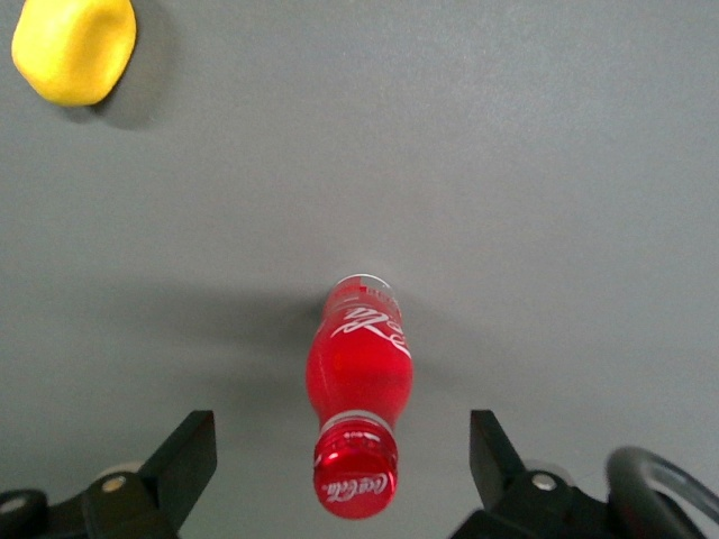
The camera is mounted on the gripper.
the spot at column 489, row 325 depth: 31.8 centimetres
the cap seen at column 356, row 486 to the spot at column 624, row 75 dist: 30.7 centimetres
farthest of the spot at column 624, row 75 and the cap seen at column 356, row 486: the spot at column 624, row 75
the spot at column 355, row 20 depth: 27.4 centimetres
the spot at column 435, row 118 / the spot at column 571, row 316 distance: 17.4 centimetres
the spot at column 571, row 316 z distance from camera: 31.8 centimetres
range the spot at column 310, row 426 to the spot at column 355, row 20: 28.7 centimetres
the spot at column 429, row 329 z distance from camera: 31.8 centimetres
